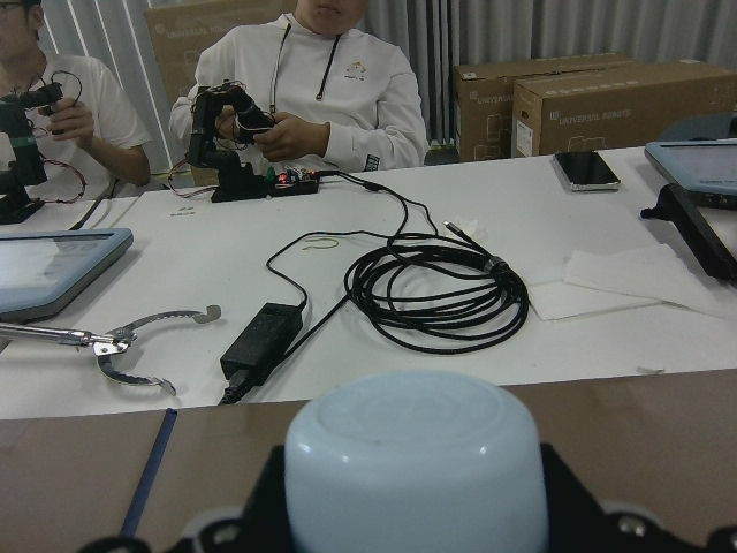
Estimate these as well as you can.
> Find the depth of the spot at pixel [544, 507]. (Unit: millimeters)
~121 millimeters
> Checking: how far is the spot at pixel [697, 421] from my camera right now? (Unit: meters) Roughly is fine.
~0.37 meters
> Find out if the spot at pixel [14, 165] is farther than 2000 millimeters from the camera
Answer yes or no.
No
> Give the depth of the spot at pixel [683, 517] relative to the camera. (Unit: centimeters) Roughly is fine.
~32 centimeters
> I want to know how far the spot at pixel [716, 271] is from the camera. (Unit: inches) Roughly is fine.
~25 inches
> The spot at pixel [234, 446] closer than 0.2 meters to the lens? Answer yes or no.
No
